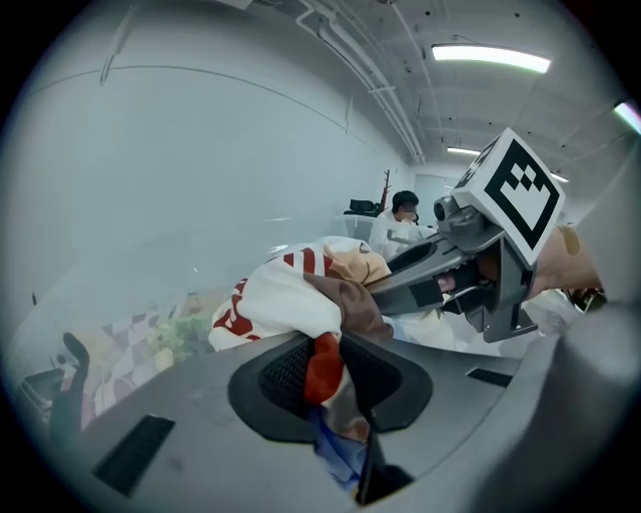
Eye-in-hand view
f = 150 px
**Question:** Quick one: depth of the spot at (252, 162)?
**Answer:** ~108.7 cm

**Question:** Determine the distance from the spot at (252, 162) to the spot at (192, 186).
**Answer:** ~51.7 cm

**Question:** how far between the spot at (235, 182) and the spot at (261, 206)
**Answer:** ~31.0 cm

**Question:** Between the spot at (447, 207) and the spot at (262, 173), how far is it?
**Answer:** ~141.7 cm

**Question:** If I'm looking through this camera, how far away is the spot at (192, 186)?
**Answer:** ~81.5 cm

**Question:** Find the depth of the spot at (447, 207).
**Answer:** ~12.2 cm

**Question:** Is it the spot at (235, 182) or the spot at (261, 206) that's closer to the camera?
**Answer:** the spot at (235, 182)

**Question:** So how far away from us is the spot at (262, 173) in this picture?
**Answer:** ~118.5 cm

